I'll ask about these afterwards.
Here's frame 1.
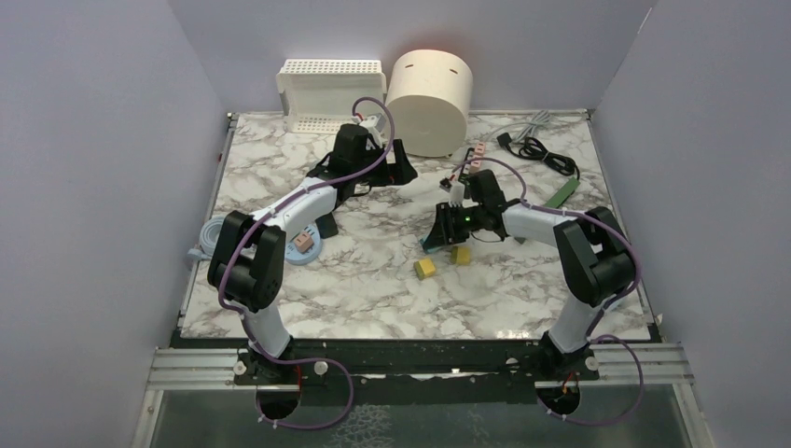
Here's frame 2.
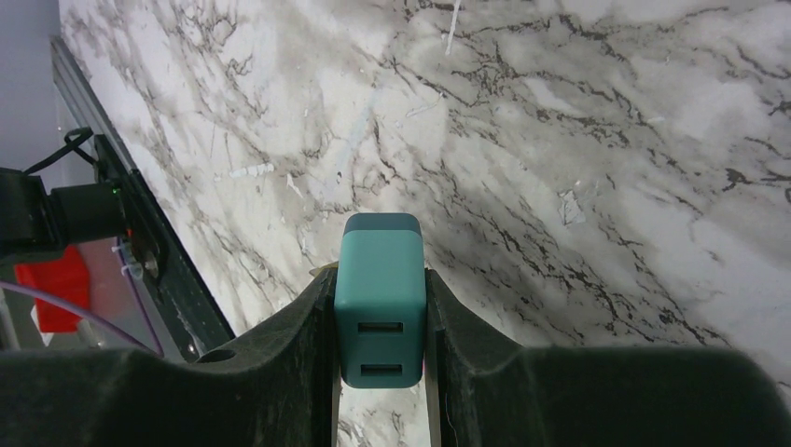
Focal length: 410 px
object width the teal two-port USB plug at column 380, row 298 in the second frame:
0.025 meters
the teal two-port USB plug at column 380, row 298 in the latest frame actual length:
0.056 meters
